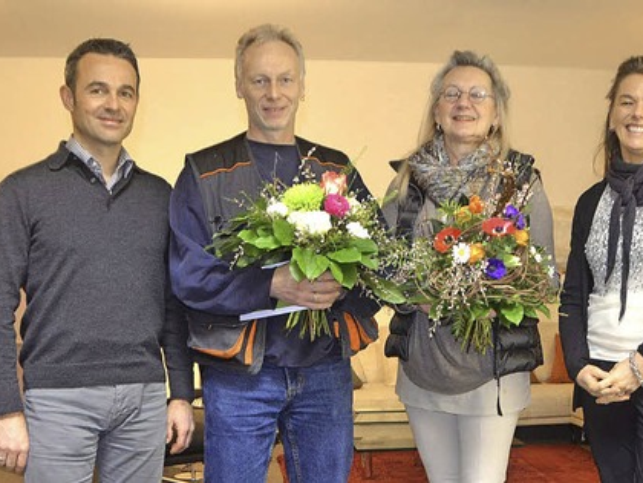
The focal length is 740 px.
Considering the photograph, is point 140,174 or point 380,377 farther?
point 380,377

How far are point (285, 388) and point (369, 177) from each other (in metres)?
4.64

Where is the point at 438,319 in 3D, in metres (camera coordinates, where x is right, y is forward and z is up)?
(0.30, 1.92, -0.20)

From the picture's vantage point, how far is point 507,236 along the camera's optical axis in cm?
186

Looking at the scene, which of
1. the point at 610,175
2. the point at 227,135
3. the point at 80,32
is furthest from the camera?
the point at 227,135

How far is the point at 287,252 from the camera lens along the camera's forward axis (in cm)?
178

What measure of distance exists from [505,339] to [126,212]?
42.6 inches

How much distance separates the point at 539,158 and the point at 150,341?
17.4 ft

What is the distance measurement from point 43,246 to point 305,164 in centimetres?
73

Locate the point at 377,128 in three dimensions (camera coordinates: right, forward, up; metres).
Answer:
(0.48, 6.46, 0.98)

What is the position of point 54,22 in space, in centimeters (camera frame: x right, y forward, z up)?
(-183, 508, 150)

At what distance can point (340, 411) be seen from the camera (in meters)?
1.98

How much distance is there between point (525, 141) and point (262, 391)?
5321 millimetres

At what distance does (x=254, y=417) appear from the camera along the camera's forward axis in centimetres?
190

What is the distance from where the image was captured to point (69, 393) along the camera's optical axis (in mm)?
1925

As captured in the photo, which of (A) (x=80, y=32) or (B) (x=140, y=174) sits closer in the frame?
(B) (x=140, y=174)

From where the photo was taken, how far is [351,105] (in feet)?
21.0

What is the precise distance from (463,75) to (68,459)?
151 cm

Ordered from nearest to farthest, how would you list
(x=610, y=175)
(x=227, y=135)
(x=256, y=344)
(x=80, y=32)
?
(x=256, y=344) < (x=610, y=175) < (x=80, y=32) < (x=227, y=135)

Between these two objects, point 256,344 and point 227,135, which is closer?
point 256,344

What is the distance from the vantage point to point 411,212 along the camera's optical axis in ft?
7.07

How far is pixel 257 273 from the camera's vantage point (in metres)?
1.81

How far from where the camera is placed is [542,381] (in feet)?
19.0
